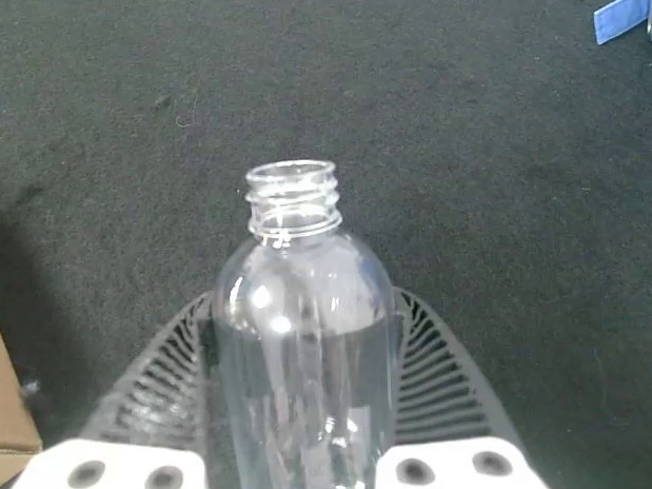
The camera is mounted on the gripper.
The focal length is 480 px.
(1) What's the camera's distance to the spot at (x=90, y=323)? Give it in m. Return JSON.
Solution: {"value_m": 0.239}
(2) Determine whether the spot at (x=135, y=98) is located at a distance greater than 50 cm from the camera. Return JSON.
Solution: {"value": false}
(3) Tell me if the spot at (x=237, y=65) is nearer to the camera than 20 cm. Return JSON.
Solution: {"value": false}
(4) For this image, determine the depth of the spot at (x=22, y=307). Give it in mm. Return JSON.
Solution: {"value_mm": 248}
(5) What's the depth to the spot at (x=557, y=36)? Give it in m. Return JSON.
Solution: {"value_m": 0.262}
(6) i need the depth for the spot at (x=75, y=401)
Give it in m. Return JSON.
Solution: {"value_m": 0.223}
